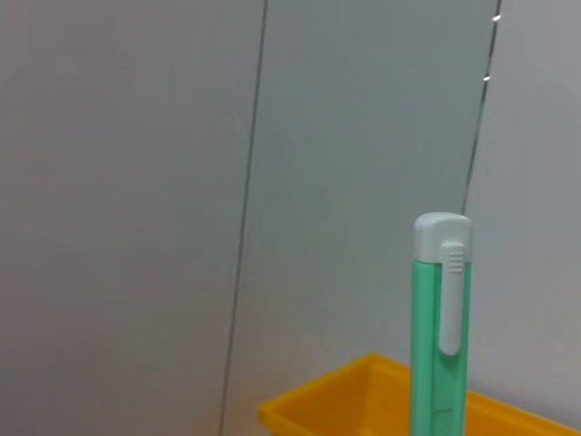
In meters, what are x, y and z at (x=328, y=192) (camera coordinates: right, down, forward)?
(0.032, -0.022, 0.461)

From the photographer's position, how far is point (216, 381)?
392 millimetres

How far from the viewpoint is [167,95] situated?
1.030 feet

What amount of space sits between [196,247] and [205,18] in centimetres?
13.8

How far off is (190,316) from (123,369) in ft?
0.17

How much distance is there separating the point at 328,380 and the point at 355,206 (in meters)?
0.17

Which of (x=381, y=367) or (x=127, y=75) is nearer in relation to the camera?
(x=127, y=75)

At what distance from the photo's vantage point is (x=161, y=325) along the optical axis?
1.122 feet

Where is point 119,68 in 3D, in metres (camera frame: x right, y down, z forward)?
(-0.088, -0.077, 0.287)

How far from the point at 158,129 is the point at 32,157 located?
0.07 m

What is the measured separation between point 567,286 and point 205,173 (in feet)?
1.62

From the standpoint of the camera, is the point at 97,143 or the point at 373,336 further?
the point at 373,336

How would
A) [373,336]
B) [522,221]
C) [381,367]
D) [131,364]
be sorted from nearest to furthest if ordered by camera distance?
[131,364] < [381,367] < [373,336] < [522,221]

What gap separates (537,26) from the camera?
2.136 ft

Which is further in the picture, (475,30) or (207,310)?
(475,30)

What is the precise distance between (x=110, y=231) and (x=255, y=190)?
0.383 feet

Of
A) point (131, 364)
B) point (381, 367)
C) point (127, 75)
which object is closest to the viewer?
point (127, 75)

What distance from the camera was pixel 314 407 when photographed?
38.1cm

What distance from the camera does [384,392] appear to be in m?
0.44

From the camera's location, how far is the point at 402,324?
631 millimetres

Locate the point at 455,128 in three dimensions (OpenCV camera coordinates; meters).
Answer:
(0.190, -0.103, 0.644)

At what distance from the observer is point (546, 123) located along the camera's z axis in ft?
2.14

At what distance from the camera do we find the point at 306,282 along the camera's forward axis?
0.46 metres
